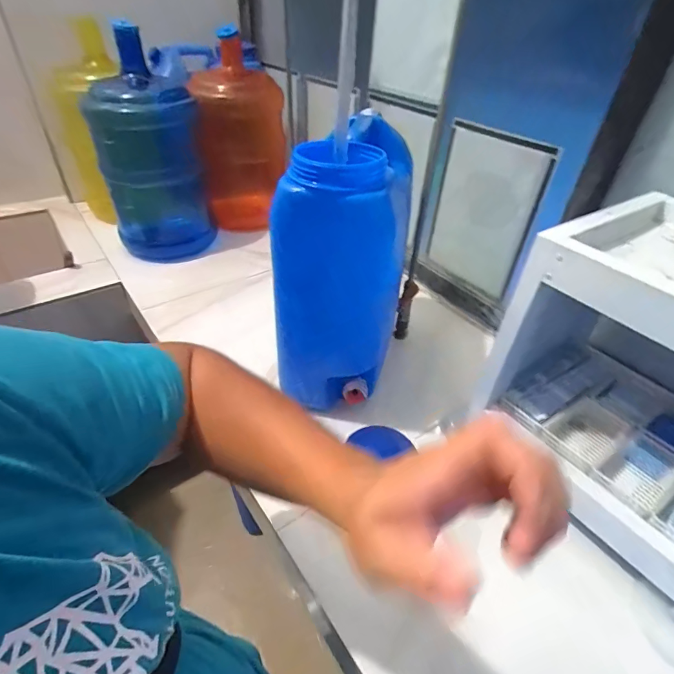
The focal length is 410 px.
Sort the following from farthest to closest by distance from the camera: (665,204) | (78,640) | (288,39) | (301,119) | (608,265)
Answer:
(301,119) > (288,39) > (665,204) > (608,265) > (78,640)

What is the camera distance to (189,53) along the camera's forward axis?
1199mm

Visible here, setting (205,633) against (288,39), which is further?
(288,39)

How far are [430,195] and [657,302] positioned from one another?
0.564 meters

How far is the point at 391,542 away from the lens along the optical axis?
20.4cm

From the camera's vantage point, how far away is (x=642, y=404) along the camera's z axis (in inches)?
26.38

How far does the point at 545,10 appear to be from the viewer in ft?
3.763

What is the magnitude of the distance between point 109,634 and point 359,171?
453 millimetres

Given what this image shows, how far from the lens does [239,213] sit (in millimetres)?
1387

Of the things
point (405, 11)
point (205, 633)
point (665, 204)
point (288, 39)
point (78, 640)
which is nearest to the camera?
point (78, 640)

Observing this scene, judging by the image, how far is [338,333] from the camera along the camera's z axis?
0.639 m

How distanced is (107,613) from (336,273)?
45.7cm

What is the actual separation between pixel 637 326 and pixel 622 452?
261 mm

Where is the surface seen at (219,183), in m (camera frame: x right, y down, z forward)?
(-0.349, -0.454, 1.216)

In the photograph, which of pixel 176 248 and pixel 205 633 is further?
pixel 176 248

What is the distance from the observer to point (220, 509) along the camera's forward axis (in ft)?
4.729

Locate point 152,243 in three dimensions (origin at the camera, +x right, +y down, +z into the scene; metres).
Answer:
(-0.472, -0.239, 1.047)

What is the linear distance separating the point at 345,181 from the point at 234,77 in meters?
0.874

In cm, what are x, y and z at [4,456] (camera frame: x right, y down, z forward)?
(-15.2, 5.5, 18.8)

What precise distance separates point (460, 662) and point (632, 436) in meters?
0.394

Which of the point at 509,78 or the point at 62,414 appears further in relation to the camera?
the point at 509,78

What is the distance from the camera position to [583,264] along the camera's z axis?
1.473ft

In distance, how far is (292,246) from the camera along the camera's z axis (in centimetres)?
54.7
